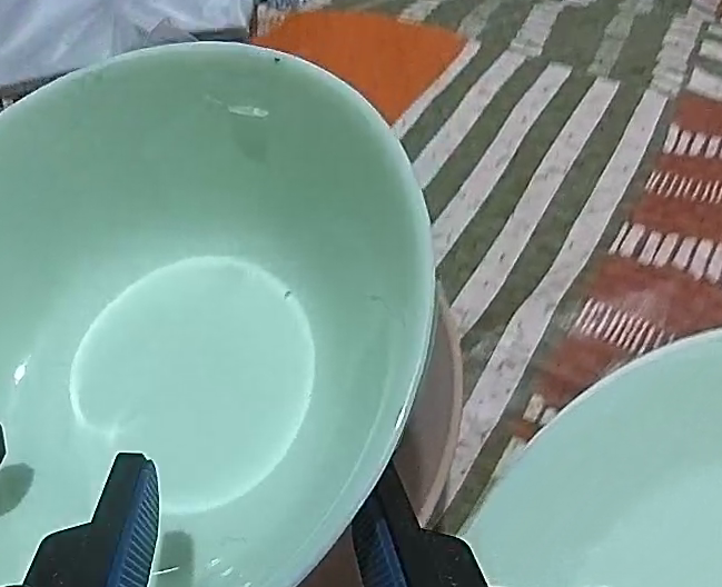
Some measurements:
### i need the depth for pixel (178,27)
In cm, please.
The depth is 57.3 centimetres.

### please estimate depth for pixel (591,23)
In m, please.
Somewhere near 0.315 metres.

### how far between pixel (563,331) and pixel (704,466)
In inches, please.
2.5 inches

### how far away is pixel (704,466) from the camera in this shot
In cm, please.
Approximately 16.2 centimetres.

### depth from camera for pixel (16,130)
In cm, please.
Roughly 15.2 centimetres.

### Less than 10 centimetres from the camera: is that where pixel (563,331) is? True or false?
false

